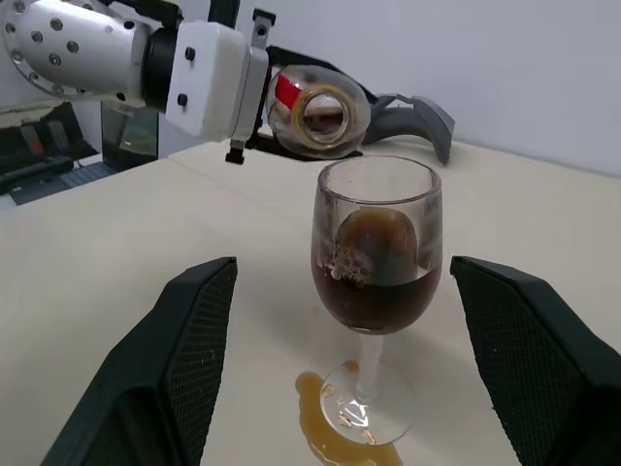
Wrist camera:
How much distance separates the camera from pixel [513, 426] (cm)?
7 centimetres
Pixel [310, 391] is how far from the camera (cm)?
26 centimetres
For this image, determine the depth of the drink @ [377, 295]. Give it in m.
0.18 metres
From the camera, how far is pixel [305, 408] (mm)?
250 millimetres
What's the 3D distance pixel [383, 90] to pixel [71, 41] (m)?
0.60 metres
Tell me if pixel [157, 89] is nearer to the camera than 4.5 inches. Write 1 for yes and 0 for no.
0
